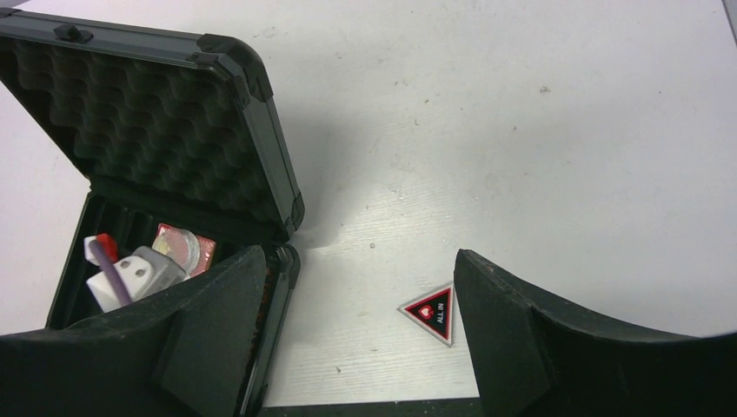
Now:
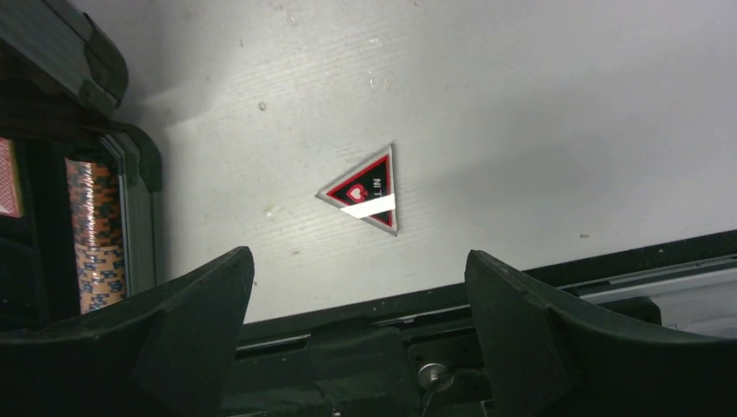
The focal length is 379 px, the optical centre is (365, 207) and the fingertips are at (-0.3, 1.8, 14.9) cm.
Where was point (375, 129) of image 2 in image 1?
[444, 270]
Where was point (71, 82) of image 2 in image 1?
[284, 216]
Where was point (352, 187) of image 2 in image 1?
[423, 307]
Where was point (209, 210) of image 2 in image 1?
[320, 309]
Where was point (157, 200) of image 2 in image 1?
[290, 295]
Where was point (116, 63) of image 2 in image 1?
[301, 209]
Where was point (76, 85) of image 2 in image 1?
[285, 218]
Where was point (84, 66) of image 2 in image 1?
[291, 209]
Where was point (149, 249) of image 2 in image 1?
[276, 327]
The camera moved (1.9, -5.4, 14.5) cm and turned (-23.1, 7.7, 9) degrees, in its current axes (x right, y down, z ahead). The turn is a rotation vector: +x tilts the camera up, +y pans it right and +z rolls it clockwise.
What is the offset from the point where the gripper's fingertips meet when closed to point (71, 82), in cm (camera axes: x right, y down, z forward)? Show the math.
Match in image 1: (284, 216)
Lens distortion: small
Corrected for the turn = (284, 216) rotated by (23.1, -7.7, -9) degrees = (210, 72)
Disparity in x = 210 - 71 = 139 px
Pixels from centre = 210 - 365 = -155 px
Depth = (focal length · move right - pixels from centre · move ahead) / disparity = (379 · 1.9 - (-155) · 14.5) / 139 = (720.1 - (-2247.5)) / 139 = 2967.6 / 139 = 21.3 cm
Right of the camera ≈ -16.8 cm
Down from the camera ≈ -7.2 cm
Offset = (right, down, depth) - fingertips = (-16.8, -7.2, 21.3) - (-0.3, 1.8, 14.9) = (-16.5, -9.0, 6.4) cm
If I closed now, would that point be between the fingertips? no
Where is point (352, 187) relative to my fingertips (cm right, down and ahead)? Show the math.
Match in image 1: (423, 307)
Lens distortion: small
Corrected for the turn = (423, 307) rotated by (23.1, -7.7, -9) degrees = (373, 146)
Disparity in y = 146 - 187 = -41 px
Pixels from centre = 146 - 207 = -61 px
Depth = (focal length · move down - pixels from centre · move ahead) / disparity = (379 · (-5.4) - (-61) · 14.5) / (-41) = (-2046.6 - (-884.5)) / (-41) = -1162.1 / (-41) = 28.3 cm
Right of the camera = (x - centre x) · depth / focal length = (352 - 365) · 28.3 / 379 = -1.0 cm
Down from the camera = (y - centre y) · depth / focal length = (187 - 207) · 28.3 / 379 = -1.5 cm
Offset = (right, down, depth) - fingertips = (-1.0, -1.5, 28.3) - (-0.3, 1.8, 14.9) = (-0.7, -3.3, 13.4) cm
If I closed now, would that point be between the fingertips? no
